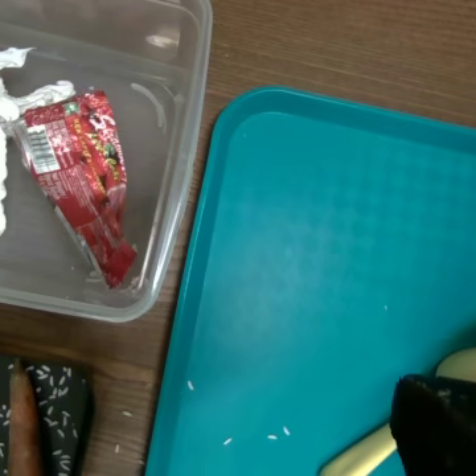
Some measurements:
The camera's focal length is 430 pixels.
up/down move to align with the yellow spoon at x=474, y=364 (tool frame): 15.0 cm down
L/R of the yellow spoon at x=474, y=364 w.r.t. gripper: right
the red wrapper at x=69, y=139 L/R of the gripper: left
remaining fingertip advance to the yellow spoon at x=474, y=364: 17.2 cm
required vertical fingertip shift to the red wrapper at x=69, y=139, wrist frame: 0.3 cm up
